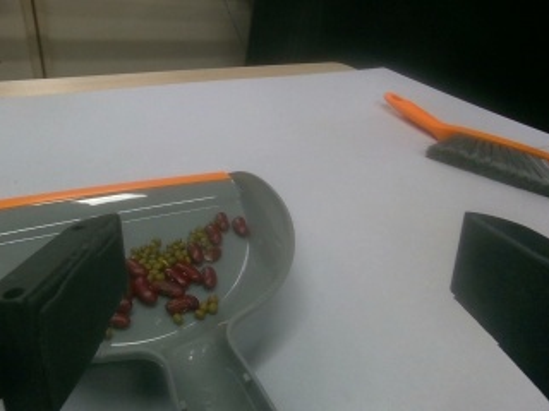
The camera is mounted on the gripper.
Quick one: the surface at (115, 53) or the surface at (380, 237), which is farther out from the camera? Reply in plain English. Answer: The surface at (115, 53) lies farther out.
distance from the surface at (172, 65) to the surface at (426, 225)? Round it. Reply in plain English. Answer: Best guess: 153 cm.
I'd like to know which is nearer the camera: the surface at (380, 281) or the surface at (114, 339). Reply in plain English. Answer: I'd say the surface at (114, 339).
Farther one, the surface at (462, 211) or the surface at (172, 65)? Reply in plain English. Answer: That would be the surface at (172, 65).
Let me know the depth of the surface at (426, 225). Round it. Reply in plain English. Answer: Approximately 29 cm.
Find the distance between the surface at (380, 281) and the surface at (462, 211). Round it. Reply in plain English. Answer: I get 13 cm.
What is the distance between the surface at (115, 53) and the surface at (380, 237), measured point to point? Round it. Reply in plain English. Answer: Best guess: 146 cm.
